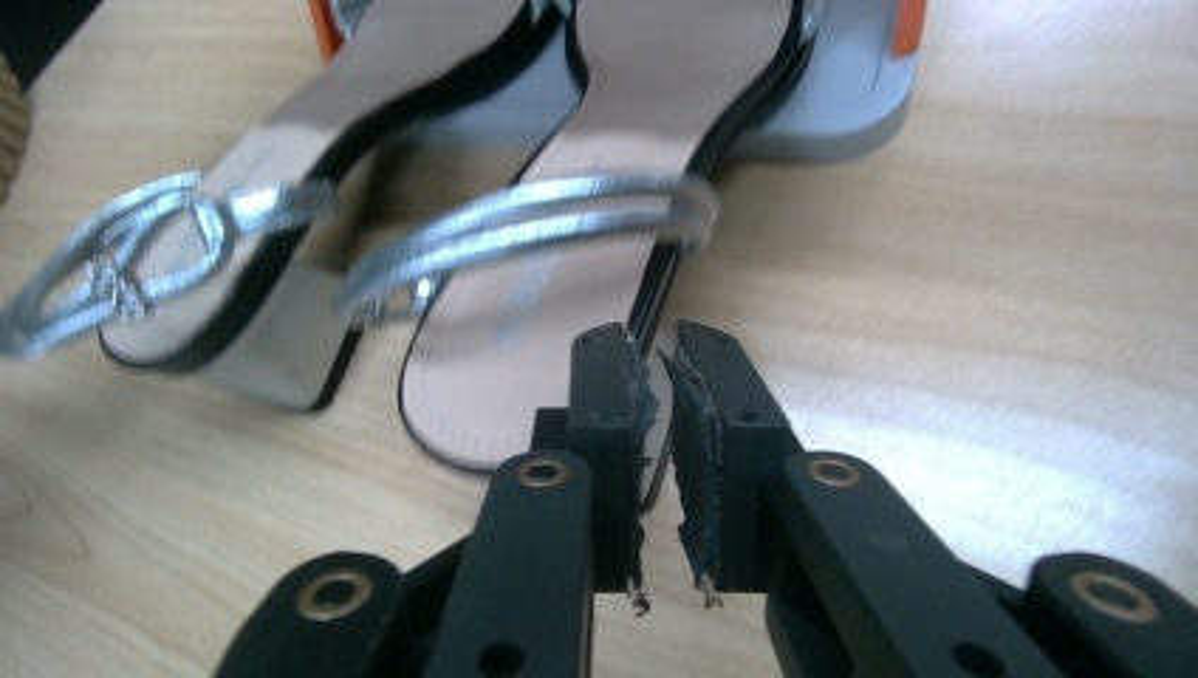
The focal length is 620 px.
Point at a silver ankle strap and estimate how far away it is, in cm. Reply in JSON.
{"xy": [546, 213], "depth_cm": 9.4}
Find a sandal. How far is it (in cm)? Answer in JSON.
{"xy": [252, 320], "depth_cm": 17.6}
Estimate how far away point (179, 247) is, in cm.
16.4
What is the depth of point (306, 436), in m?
0.204
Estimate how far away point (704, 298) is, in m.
0.181
